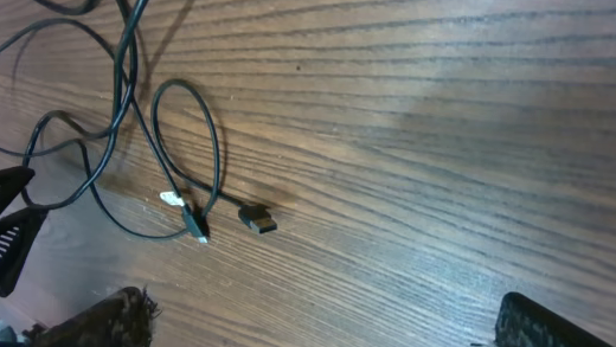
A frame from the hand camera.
[INFO] larger camera distance point (x=289, y=295) or point (x=26, y=212): point (x=26, y=212)
[INFO] point (x=171, y=78) range from camera (meters): 0.261
[INFO] viewer distance to point (x=91, y=52) (meters): 0.297
[INFO] point (x=293, y=293) depth value (meters): 0.268
[INFO] relative depth point (x=294, y=329) wrt point (x=415, y=64) (meters): 0.107
[INFO] est. distance point (x=293, y=293) to point (x=91, y=52) (meters): 0.234
[INFO] point (x=415, y=64) to point (x=171, y=78) straight line (meters): 0.166
